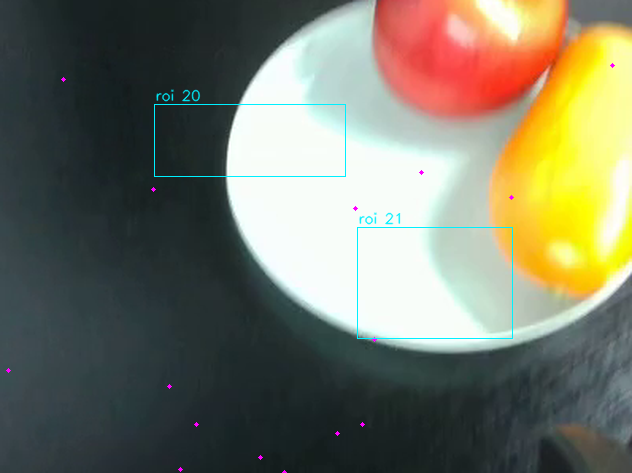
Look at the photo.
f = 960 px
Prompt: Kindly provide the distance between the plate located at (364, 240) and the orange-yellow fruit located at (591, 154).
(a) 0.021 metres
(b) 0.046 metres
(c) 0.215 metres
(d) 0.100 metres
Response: (d)

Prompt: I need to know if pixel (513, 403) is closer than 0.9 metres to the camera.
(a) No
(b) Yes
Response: (b)

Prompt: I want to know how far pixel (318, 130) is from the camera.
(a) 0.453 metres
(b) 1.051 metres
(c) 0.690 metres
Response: (a)

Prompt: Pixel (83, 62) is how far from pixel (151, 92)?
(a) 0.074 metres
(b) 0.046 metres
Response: (b)

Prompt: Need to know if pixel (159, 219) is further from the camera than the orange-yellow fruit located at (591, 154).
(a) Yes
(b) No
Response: (a)

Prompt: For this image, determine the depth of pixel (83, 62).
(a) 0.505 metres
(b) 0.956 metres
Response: (a)

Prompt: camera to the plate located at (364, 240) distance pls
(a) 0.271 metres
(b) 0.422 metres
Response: (b)

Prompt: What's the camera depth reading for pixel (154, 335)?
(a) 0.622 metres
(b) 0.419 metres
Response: (b)

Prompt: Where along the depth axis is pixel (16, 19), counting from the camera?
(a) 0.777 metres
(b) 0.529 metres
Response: (b)

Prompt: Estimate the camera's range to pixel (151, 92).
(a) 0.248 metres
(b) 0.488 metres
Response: (b)

